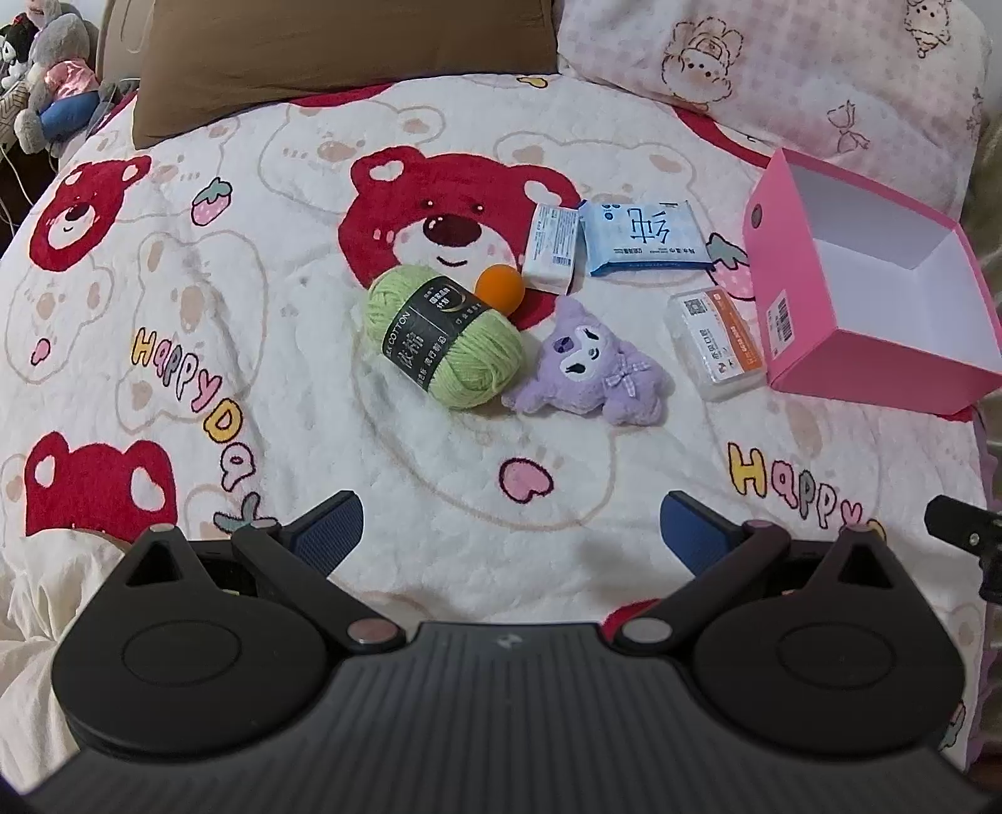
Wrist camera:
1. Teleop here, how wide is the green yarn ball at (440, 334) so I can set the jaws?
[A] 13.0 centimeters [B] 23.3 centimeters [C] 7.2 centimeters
C
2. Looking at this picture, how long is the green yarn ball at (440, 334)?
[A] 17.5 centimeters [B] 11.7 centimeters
B
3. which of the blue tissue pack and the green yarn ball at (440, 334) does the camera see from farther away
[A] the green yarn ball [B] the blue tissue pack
B
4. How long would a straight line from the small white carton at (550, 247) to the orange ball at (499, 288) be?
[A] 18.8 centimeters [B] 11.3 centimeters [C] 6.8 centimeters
C
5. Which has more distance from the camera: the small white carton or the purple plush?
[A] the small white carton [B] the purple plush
A
